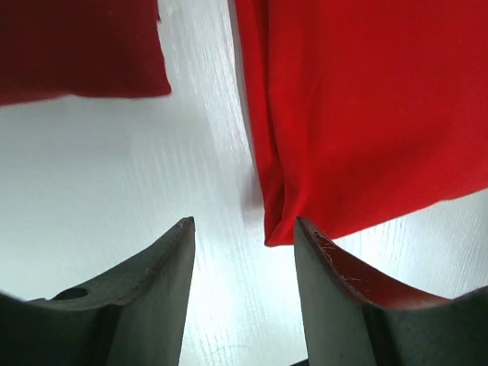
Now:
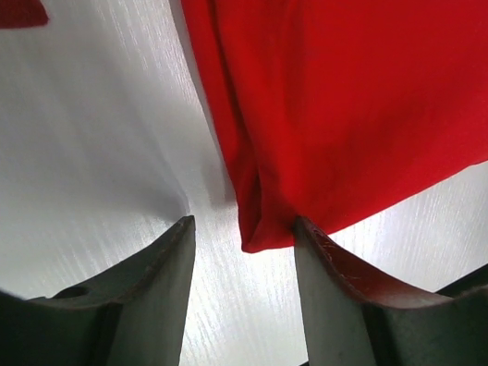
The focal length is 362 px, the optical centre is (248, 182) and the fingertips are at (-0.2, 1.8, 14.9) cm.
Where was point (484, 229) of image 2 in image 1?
[480, 253]
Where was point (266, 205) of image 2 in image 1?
[286, 210]
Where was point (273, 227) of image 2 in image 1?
[289, 228]
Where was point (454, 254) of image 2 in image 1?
[453, 272]
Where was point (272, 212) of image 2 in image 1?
[290, 216]
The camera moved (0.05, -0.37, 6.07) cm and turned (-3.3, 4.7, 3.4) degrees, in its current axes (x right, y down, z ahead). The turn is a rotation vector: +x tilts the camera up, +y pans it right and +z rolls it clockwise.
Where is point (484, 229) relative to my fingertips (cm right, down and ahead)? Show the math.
Same point in image 1: (480, 253)
Lens distortion: small
Without the rotation = (480, 253) rotated by (3.3, -4.7, -3.4) degrees = (441, 217)
Parallax in x = 441 − 484 = -43 px
Pixels from centre = 441 − 248 = 193 px
Depth = (focal length × move right − pixels from centre × move ahead) ÷ parallax = (362 × 0.05 − 193 × 6.07) ÷ (-43) = (18.1 − 1171.51) ÷ (-43) = -1153.41 ÷ (-43) = 26.8 cm
Right of the camera ≈ 17.8 cm
Down from the camera ≈ 3.5 cm
From the fingertips = (right, down, depth) − fingertips = (17.8, 3.5, 26.8) − (-0.2, 1.8, 14.9) = (18.0, 1.7, 11.9) cm
Would closing now pinch that exact spot? no
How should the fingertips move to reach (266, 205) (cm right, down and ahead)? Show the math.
Same point in image 1: (286, 210)
Lens distortion: too large to triangulate
Depth by eye ≈ 15.4 cm
Right of the camera = (x − centre x) × depth ÷ focal length = (266 − 248) × 15.4 ÷ 362 = 0.8 cm
Down from the camera = (y − centre y) × depth ÷ focal length = (205 − 182) × 15.4 ÷ 362 = 1.0 cm
From the fingertips = (right, down, depth) − fingertips = (0.8, 1.0, 15.4) − (-0.2, 1.8, 14.9) = (1.0, -0.8, 0.5) cm
Would closing now pinch that exact spot? maybe
